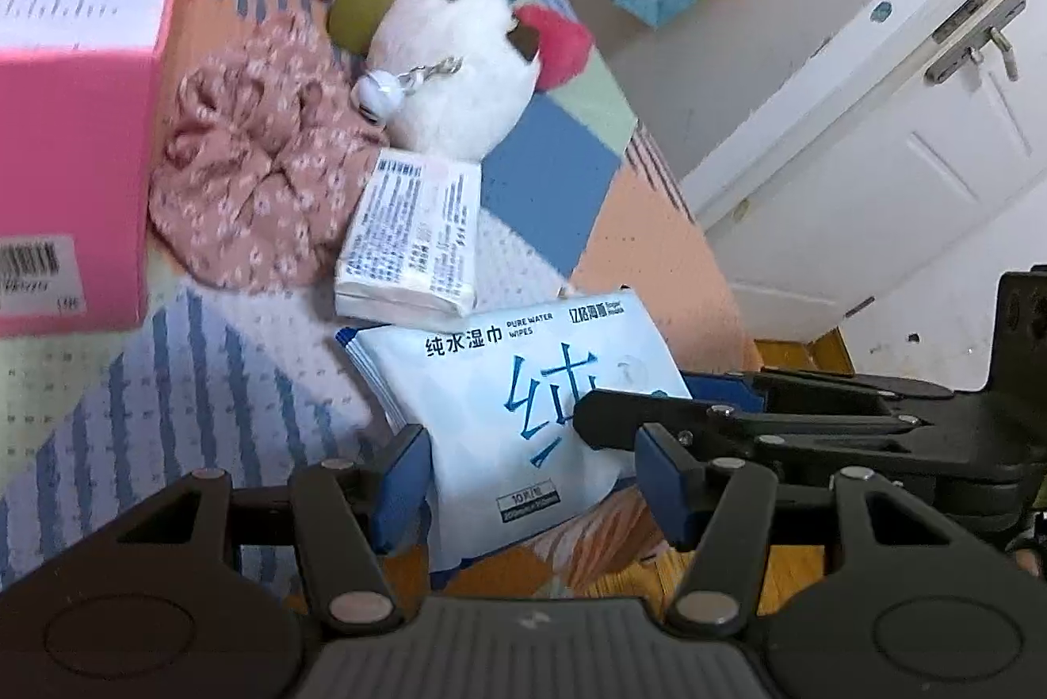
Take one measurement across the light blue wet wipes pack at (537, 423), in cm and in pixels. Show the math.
Physical span: about 7.3 cm
Endpoints: (493, 311), (574, 517)
Span in pixels = sqrt((574 - 493)^2 + (517 - 311)^2) = 221 px
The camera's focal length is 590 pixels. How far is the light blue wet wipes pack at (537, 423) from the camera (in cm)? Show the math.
Distance = focal length * physical span / span in pixels = 590 * 7.3 / 221 = 19.5 cm
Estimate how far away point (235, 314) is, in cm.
18.2
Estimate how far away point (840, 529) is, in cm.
7.6
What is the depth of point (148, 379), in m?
0.153
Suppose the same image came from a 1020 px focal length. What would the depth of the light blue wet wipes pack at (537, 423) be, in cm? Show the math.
Distance = focal length * physical span / span in pixels = 1020 * 7.3 / 221 = 33.7 cm
